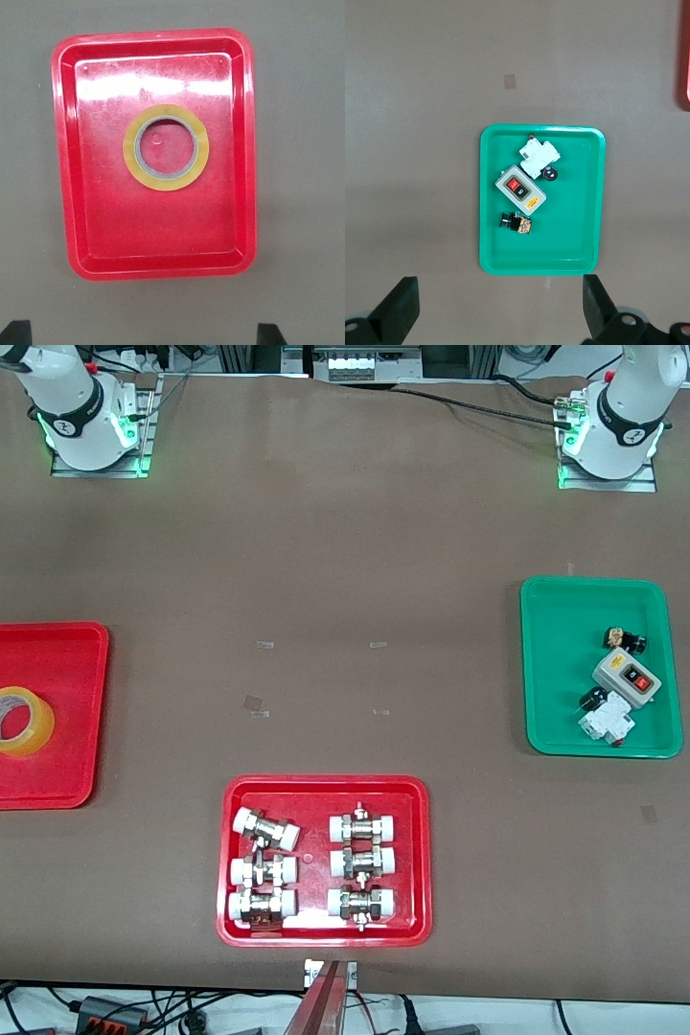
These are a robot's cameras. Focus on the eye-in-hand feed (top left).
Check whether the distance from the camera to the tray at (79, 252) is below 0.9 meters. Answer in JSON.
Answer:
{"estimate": true}
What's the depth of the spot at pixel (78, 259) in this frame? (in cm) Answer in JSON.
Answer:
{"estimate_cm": 53.6}
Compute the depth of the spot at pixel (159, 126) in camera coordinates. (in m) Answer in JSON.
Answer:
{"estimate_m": 0.544}
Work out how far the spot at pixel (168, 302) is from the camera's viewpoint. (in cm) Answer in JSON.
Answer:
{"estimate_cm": 57.1}
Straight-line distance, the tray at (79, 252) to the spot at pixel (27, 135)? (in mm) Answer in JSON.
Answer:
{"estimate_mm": 182}
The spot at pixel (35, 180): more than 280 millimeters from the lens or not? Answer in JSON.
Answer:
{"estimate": true}
